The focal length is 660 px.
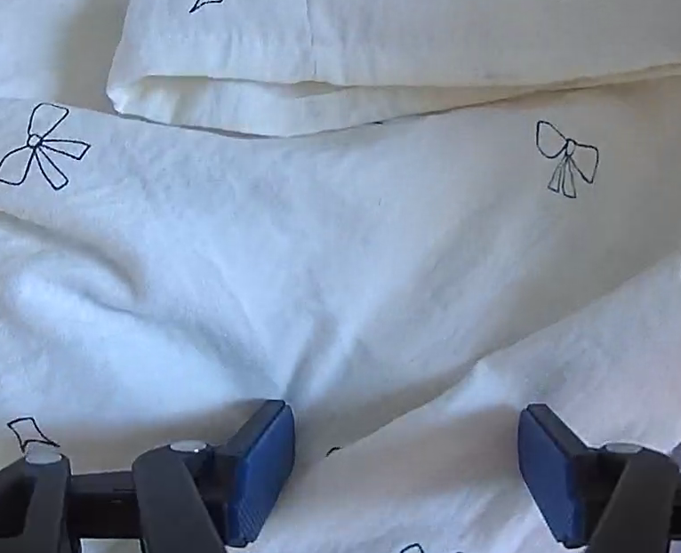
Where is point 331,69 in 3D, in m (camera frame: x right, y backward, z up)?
(-0.003, -0.170, 0.055)

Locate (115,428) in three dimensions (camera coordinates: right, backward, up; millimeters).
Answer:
(-50, -139, -33)

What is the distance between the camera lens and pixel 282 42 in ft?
0.553

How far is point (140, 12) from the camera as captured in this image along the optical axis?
0.160 meters

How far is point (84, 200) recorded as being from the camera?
0.146 meters

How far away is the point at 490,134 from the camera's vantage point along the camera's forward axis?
180 millimetres

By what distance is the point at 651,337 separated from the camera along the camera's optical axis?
0.155m

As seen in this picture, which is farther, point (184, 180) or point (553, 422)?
point (184, 180)

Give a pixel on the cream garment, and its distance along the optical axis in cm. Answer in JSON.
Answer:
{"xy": [358, 213], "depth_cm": 16.6}

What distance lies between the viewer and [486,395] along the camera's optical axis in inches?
5.78

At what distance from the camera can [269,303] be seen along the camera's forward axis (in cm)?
15.6

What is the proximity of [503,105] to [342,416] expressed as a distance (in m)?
0.099

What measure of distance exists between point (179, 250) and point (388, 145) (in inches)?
2.44

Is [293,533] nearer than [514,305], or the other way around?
[293,533]

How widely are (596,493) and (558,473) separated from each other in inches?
0.46

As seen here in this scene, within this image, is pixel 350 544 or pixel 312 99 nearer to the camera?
pixel 350 544

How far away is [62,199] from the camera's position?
0.145 meters

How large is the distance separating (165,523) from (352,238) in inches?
3.83
